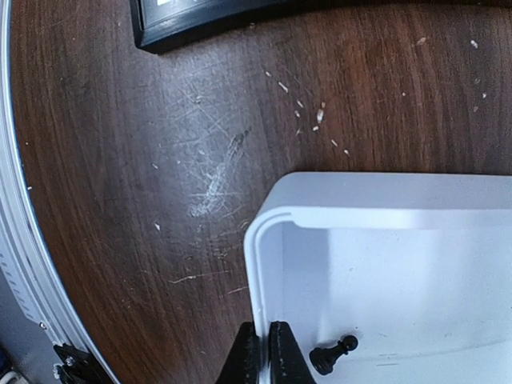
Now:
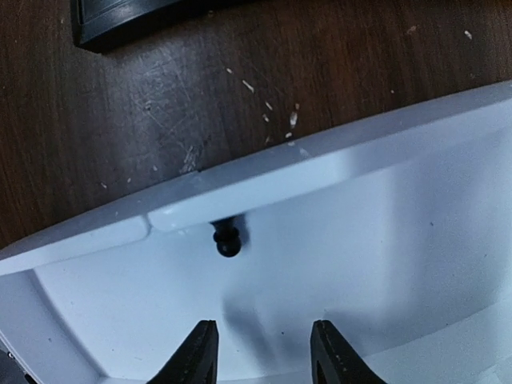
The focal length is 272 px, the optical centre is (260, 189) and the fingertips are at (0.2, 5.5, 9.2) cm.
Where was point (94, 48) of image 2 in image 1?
[151, 49]
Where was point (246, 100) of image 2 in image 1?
[281, 98]
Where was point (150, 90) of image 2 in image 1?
[200, 87]
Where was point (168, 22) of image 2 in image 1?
[218, 31]
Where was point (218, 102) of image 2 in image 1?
[257, 99]
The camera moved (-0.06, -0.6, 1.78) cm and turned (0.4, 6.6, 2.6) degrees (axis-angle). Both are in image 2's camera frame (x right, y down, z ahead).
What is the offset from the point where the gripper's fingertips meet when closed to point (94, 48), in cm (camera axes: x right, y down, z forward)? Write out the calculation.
Match in image 1: (151, 49)
Lens distortion: too large to triangulate
Depth ≈ 7.3 cm
Right of the camera ≈ -5.7 cm
Down from the camera ≈ -4.9 cm
From the fingertips = (right, down, depth) − fingertips = (-5.7, -4.9, 7.3) − (0.2, 5.5, 9.2) = (-5.9, -10.4, -1.9) cm
Between the fingers? no
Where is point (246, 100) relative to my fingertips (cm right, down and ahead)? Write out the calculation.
Match in image 1: (281, 98)
Lens distortion: small
Without the rotation = (281, 98) rotated by (-0.4, -6.6, -2.6) degrees = (246, 100)
Disparity in x = 246 − 246 = 0 px, too small to triangulate
Depth ≈ 8.2 cm
Right of the camera = (x − centre x) × depth / focal length = (246 − 260) × 8.2 / 272 = -0.4 cm
Down from the camera = (y − centre y) × depth / focal length = (100 − 189) × 8.2 / 272 = -2.7 cm
From the fingertips = (right, down, depth) − fingertips = (-0.4, -2.7, 8.2) − (0.2, 5.5, 9.2) = (-0.6, -8.2, -1.0) cm
Between the fingers? no
